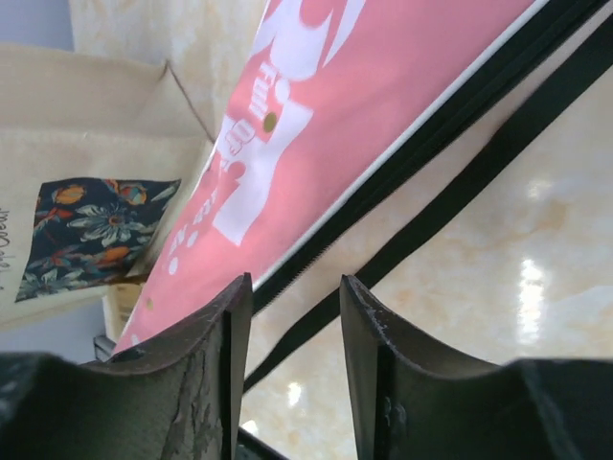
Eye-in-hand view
Input: Point x=81, y=96 — depth? [inches] Return JSON.
Output: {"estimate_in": 13.9}
Input: distance camera point x=14, y=55
[inches] Return JSON.
Output: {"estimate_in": 12.4}
Input: the camera and point x=596, y=125 more than 20 inches apart? Return JSON.
Output: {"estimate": false}
Input: Which is the far one, point x=192, y=359 or point x=238, y=159? Return JSON.
Output: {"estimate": "point x=238, y=159"}
Input: From this vantage point, how far off is point x=278, y=416? [inches] Return JSON.
Output: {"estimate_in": 15.6}
Input: Judging from the image, how far is point x=596, y=125 from point x=278, y=416? [inches] Return JSON.
Output: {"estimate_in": 14.6}
